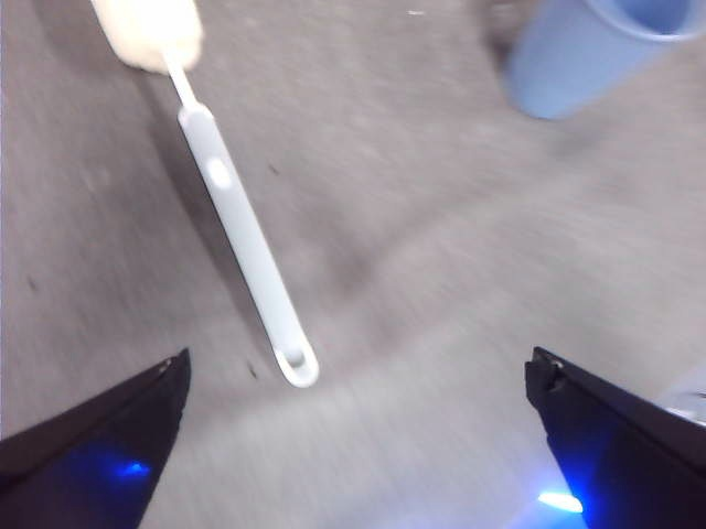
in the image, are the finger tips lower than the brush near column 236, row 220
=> yes
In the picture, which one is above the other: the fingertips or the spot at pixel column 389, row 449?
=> the fingertips
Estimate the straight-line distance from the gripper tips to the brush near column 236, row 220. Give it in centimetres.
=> 17.6 centimetres
